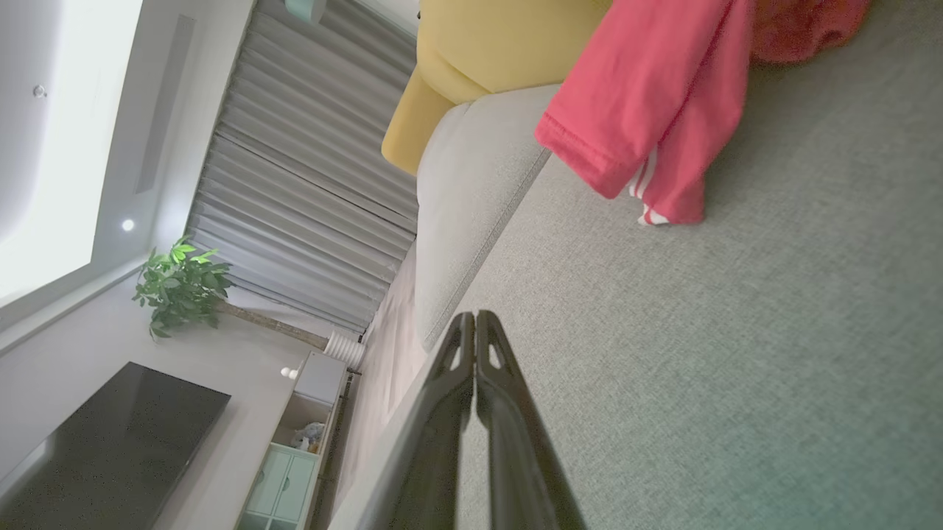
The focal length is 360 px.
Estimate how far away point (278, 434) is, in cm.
267.2
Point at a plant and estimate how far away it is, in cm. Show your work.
Pixel: (185, 282)
Endpoints: (173, 245), (188, 322)
Size in the image = √((188 − 173)² + (322 − 245)²) = 78 px
Physical size ≈ 64.9 cm
Depth = focal length × physical size / size in the image = 360 × 64.9 / 78 = 299.5 cm
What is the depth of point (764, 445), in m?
0.117
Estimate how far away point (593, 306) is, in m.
0.210
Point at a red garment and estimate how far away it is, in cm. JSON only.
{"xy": [639, 120], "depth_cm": 16.9}
